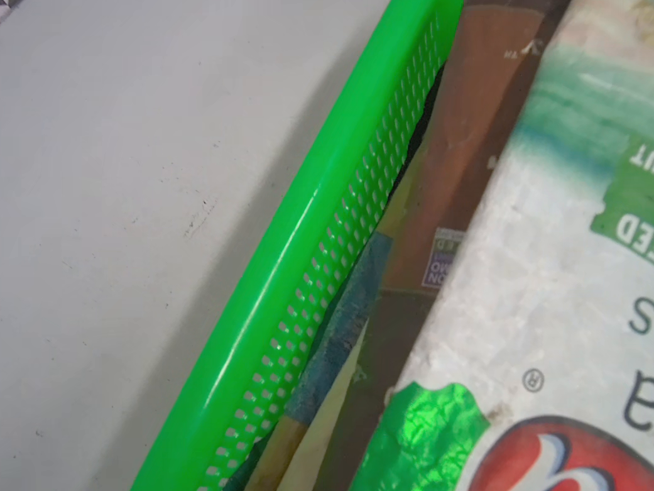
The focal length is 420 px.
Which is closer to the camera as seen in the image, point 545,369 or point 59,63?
point 545,369

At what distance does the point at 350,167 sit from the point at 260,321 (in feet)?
0.244

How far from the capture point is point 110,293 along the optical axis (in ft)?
0.902

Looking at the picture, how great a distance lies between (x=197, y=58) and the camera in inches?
13.87

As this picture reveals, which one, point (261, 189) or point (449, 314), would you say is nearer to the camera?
point (449, 314)

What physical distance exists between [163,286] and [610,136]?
0.243 meters

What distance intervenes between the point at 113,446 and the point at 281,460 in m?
0.137

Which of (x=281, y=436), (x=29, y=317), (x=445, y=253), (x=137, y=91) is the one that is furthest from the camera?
(x=137, y=91)

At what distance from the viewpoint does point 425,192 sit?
15.0 centimetres

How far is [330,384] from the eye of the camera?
6.45 inches

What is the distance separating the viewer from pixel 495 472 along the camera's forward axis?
9.9 centimetres

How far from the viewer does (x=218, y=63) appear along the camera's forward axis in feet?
1.136

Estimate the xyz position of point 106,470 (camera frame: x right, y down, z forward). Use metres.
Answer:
(-0.127, 0.122, 0.228)

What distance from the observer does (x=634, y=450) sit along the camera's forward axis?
0.100m

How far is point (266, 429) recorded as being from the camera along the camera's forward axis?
0.175 meters

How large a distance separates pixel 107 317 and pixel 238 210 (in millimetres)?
108

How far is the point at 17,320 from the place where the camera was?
276 millimetres

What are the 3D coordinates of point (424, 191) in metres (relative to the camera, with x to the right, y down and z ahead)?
(0.034, -0.016, 0.151)

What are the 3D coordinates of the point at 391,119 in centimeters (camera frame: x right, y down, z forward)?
(3.1, -5.5, 21.1)

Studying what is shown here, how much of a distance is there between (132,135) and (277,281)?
0.225m

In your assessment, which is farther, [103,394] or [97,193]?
[97,193]

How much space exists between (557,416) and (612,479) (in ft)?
0.059

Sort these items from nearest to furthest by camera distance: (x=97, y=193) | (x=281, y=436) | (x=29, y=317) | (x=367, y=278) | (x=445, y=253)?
1. (x=445, y=253)
2. (x=281, y=436)
3. (x=367, y=278)
4. (x=29, y=317)
5. (x=97, y=193)
